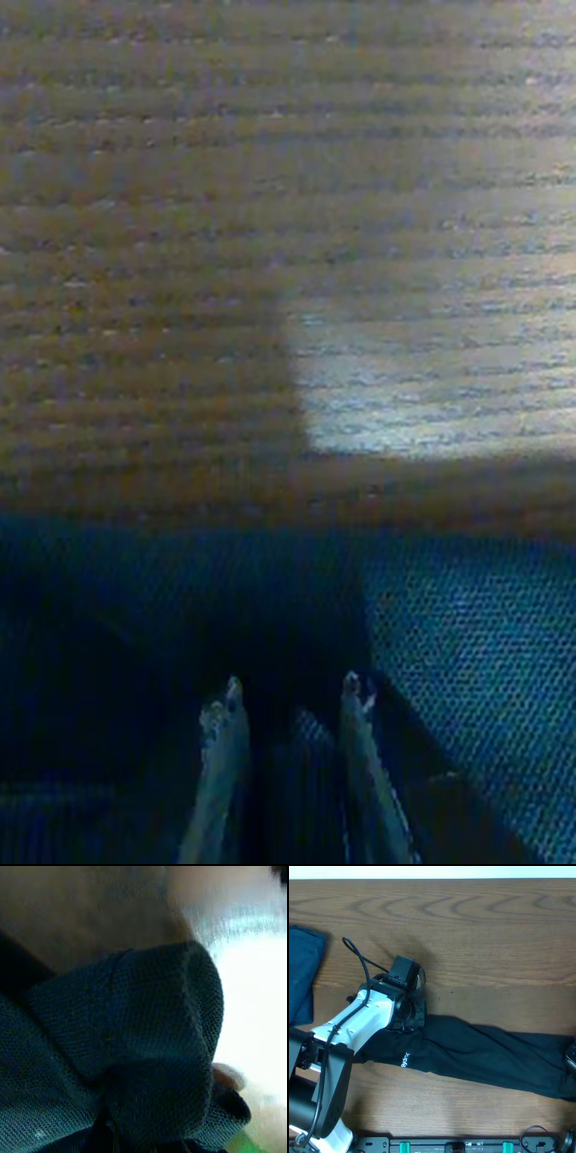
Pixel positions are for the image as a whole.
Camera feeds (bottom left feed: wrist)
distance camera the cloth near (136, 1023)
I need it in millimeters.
Looks like 70 mm.
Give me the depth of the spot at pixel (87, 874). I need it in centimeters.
Roughly 6.6 cm from the viewpoint.
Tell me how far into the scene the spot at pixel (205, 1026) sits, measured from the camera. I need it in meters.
About 0.077 m from the camera.
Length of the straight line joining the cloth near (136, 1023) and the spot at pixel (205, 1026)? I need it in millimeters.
About 18 mm, straight-line.
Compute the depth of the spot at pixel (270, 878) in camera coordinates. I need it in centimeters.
The camera is 6.7 cm from the spot at pixel (270, 878).
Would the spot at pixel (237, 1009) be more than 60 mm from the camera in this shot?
yes
